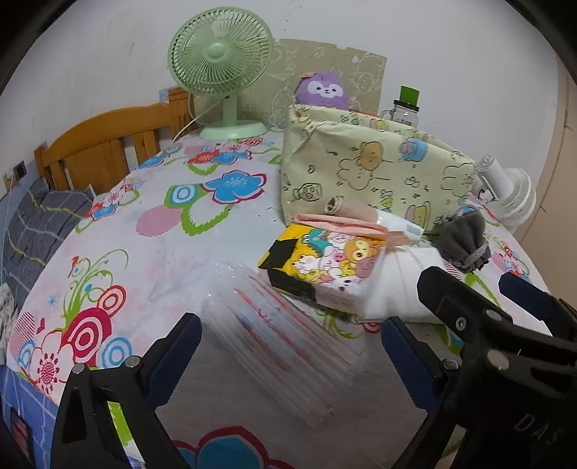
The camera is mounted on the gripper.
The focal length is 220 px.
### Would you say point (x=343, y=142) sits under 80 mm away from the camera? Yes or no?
no

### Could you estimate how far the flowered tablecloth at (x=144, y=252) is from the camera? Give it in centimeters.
approx. 17 cm

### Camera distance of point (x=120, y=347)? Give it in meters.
approx. 0.11 m

